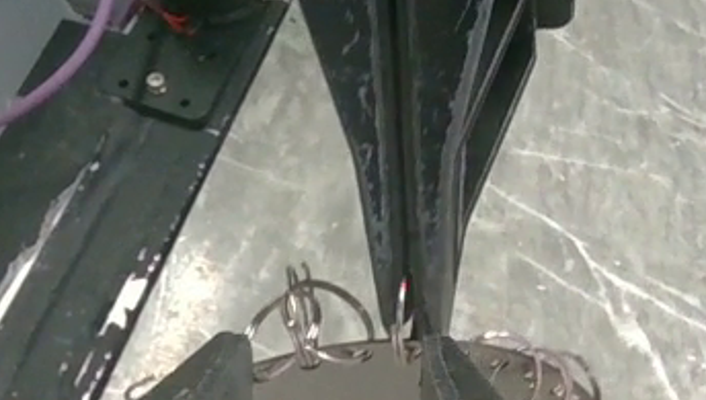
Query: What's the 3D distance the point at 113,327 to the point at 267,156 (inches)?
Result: approx 5.4 inches
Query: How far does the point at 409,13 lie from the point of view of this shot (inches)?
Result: Around 6.5 inches.
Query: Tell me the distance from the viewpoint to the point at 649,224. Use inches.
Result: Roughly 21.0 inches.
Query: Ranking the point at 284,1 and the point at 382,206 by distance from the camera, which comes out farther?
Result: The point at 284,1 is more distant.
